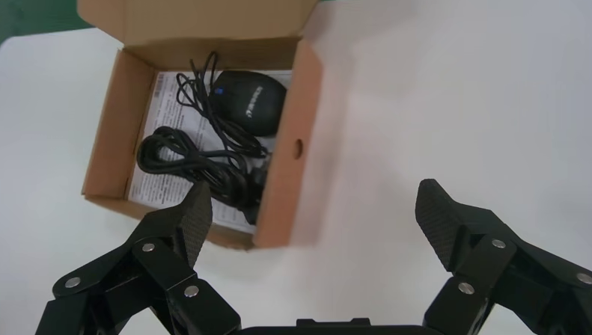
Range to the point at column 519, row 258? approximately 3.9 inches
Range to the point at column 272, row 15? approximately 11.5 inches
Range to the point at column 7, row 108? approximately 21.6 inches
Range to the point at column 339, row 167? approximately 11.8 inches
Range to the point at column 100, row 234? approximately 16.5 inches
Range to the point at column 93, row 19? approximately 13.7 inches
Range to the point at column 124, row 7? approximately 14.4 inches
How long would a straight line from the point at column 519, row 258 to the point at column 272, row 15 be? approximately 10.5 inches
